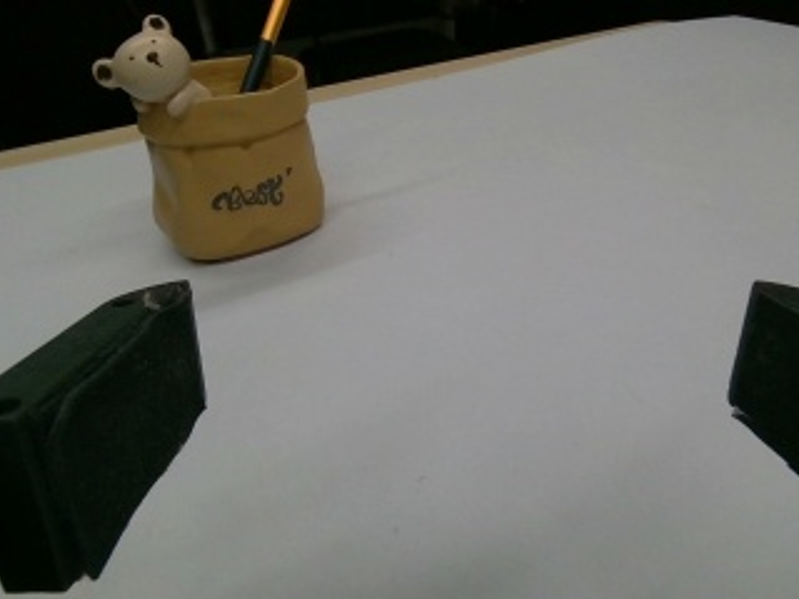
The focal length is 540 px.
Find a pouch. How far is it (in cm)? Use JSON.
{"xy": [233, 153], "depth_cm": 23.5}
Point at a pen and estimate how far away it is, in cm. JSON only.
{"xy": [265, 43], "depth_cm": 26.2}
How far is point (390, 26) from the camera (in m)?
1.686
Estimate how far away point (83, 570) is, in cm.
6.3
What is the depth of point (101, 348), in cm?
6.9
